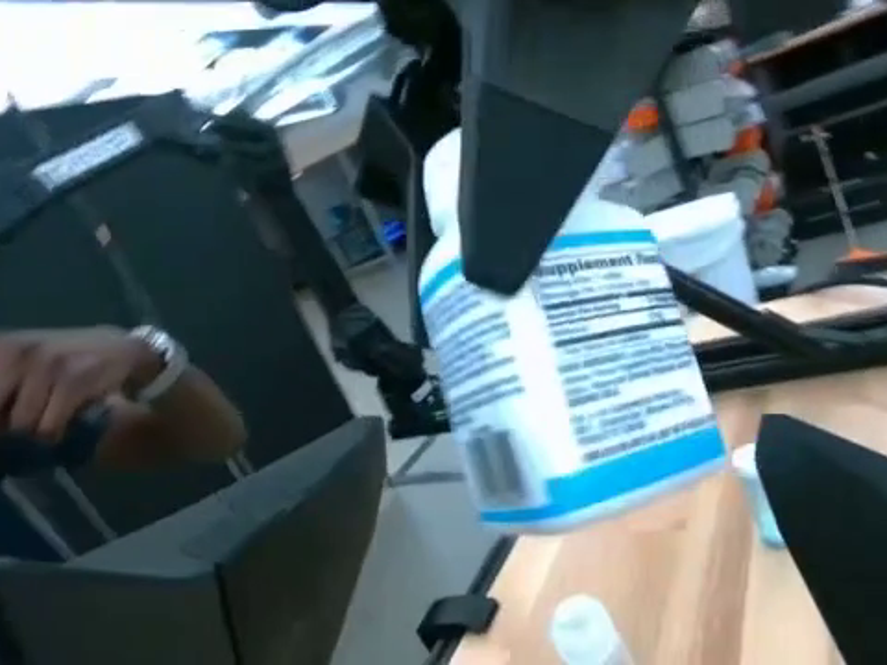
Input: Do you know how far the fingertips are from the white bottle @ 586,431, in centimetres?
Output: Around 0.4 cm
